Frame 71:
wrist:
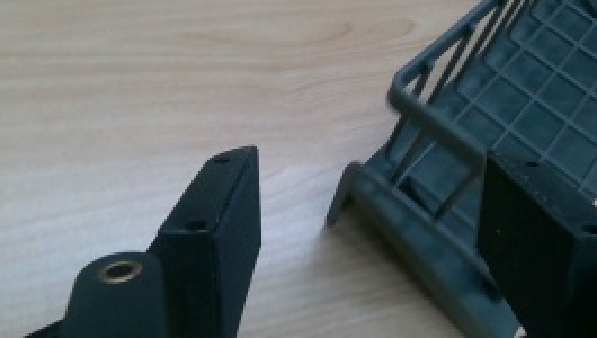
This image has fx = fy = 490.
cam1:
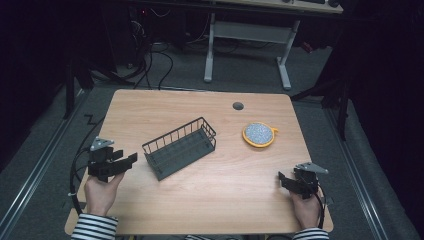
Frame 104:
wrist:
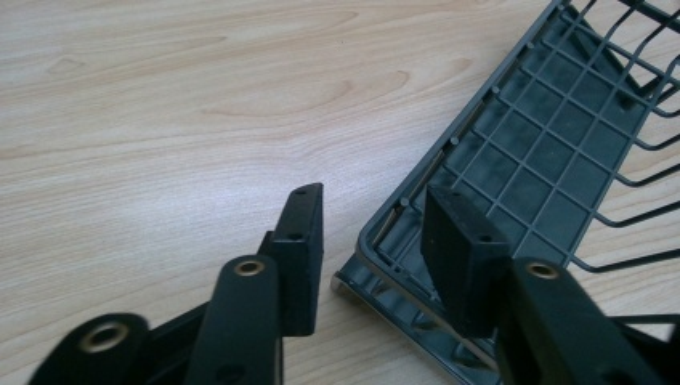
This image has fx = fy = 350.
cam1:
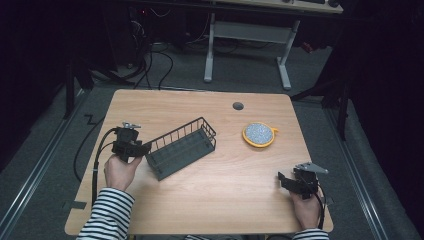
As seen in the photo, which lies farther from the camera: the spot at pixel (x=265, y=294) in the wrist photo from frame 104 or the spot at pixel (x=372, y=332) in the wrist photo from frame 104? That's the spot at pixel (x=372, y=332) in the wrist photo from frame 104.
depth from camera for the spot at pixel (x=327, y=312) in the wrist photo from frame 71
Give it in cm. The spot at pixel (x=327, y=312) in the wrist photo from frame 71 sits about 21.1 cm away.
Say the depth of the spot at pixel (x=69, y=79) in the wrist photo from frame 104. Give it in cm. It's 22.3 cm away.
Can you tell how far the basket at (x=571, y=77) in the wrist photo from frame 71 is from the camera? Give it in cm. Close to 26.3 cm.
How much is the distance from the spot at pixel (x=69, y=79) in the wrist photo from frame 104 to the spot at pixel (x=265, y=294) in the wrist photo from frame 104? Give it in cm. Looks like 24.4 cm.
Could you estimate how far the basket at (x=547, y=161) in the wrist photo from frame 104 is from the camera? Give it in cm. Estimated at 21.8 cm.
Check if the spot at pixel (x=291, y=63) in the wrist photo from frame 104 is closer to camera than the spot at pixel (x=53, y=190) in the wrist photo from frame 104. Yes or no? No.
